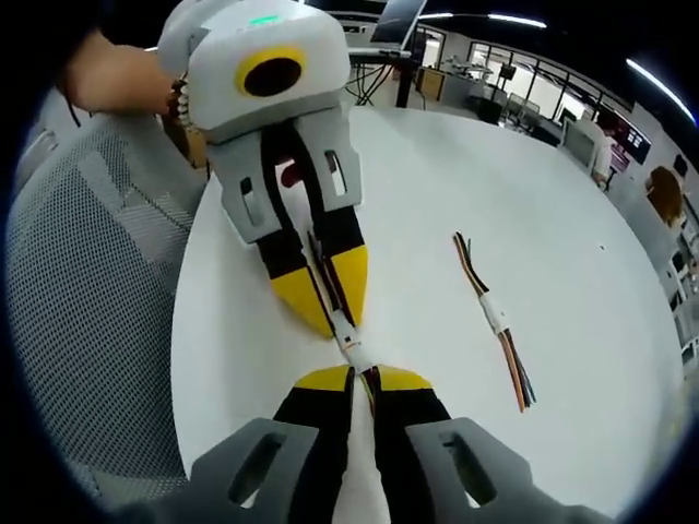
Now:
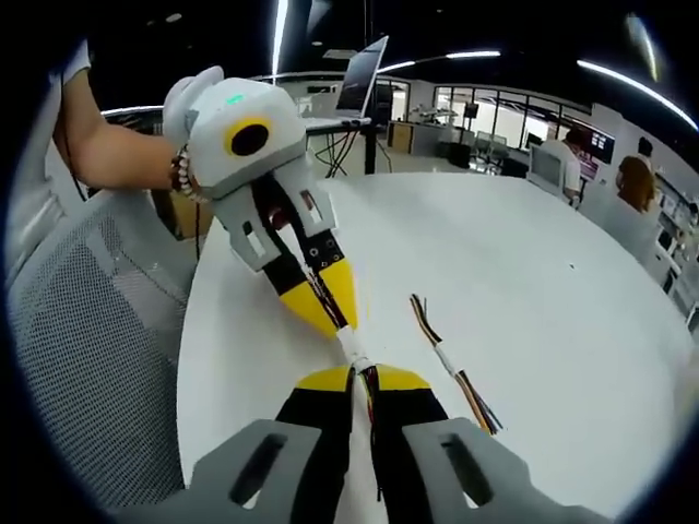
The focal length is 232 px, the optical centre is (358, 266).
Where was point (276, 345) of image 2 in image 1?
hidden
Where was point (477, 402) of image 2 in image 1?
[518, 369]
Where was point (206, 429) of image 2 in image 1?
[205, 382]
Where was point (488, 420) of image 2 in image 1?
[525, 392]
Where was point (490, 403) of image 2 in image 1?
[527, 371]
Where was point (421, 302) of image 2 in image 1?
[465, 243]
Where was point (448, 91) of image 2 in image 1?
[485, 48]
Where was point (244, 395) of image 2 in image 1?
[253, 339]
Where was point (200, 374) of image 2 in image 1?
[201, 312]
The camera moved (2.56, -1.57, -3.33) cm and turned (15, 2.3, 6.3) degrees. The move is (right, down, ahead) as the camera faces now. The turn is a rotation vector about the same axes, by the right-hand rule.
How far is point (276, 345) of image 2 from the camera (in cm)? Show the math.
Same point in image 1: hidden, so can't triangulate
Depth ~ 19.0 cm
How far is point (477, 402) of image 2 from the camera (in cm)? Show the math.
Same point in image 1: (518, 369)
Lens distortion: too large to triangulate
Depth ~ 14.6 cm
